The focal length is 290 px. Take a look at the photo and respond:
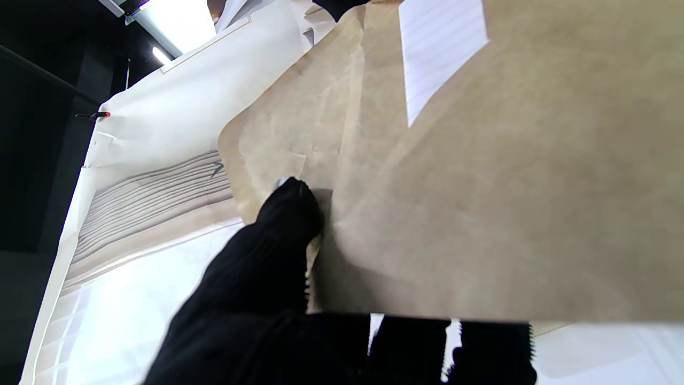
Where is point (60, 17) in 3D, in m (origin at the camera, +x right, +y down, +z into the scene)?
(-2.554, -1.703, 2.688)

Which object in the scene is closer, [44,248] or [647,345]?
[647,345]

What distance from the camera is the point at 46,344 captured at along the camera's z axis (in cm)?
60.8

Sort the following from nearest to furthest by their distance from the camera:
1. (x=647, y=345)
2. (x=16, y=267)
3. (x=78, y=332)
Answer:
1. (x=647, y=345)
2. (x=78, y=332)
3. (x=16, y=267)

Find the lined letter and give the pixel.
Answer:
(435,48)

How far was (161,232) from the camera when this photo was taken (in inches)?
25.91

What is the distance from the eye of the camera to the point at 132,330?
0.552 m

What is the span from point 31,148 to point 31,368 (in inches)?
98.70

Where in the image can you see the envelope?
(507,214)

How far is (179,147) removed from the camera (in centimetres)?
84.8

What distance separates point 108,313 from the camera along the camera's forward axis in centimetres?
59.3

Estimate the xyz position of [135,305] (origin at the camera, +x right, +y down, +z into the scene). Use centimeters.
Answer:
(-39.3, 21.4, 58.1)

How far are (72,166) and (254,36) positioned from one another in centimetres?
214.0

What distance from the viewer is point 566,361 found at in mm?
357

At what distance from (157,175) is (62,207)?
1.954 metres

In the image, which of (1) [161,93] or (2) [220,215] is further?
(1) [161,93]

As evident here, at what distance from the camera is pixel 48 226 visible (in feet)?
6.566

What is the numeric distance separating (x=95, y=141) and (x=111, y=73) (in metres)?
2.652

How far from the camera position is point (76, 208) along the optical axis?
0.816 m
